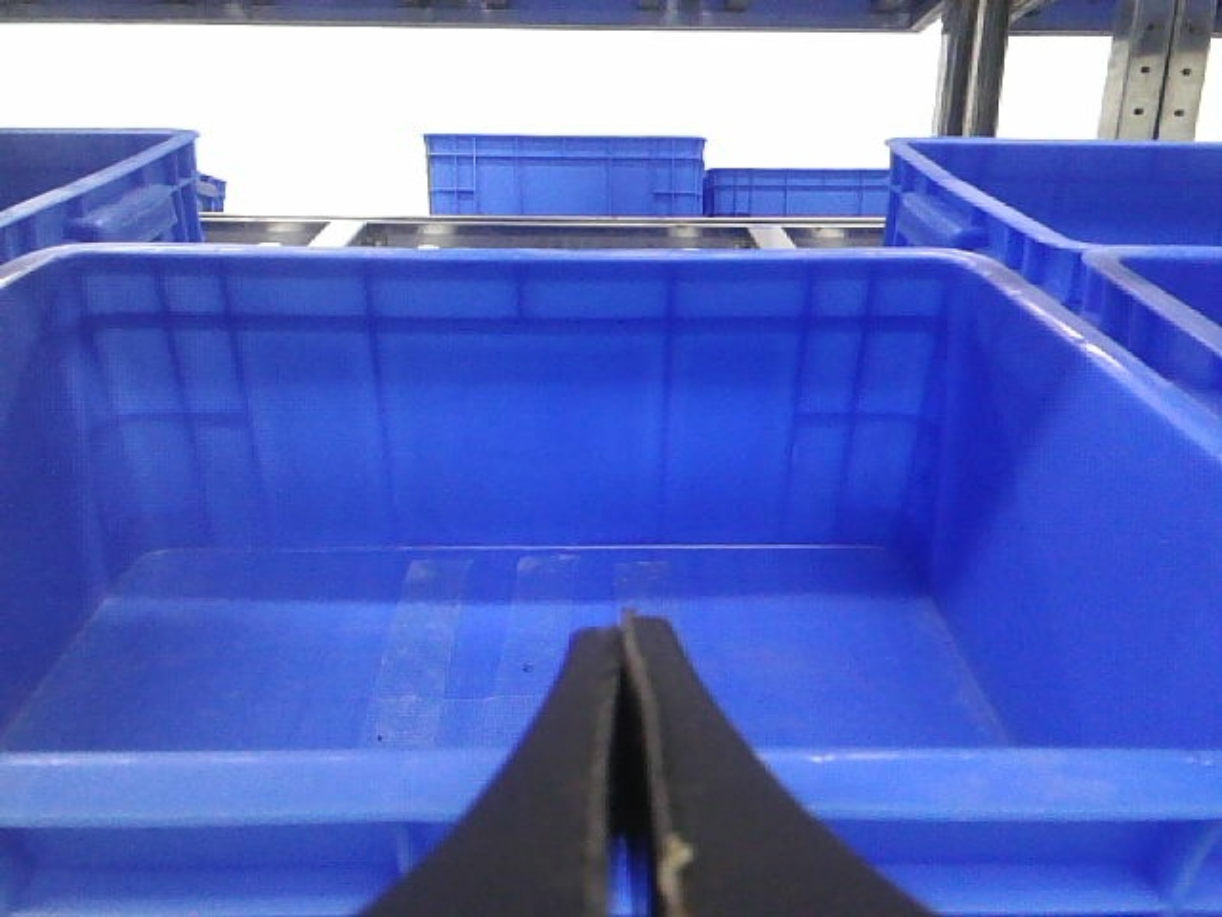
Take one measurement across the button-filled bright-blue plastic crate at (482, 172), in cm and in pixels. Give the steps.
Actual span: about 41.2 cm
Edges: (428, 174), (701, 178)
Span in pixels = sqrt((701 - 428)^2 + (178 - 174)^2) = 273 px
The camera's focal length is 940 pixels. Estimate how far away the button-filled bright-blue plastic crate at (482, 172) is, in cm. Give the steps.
Depth = focal length * actual span / span in pixels = 940 * 41.2 / 273 = 141.9 cm
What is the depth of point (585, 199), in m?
1.434
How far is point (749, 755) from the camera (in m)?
0.082
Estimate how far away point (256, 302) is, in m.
0.429
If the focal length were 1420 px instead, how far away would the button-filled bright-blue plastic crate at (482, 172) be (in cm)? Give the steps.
Depth = focal length * actual span / span in pixels = 1420 * 41.2 / 273 = 214.3 cm
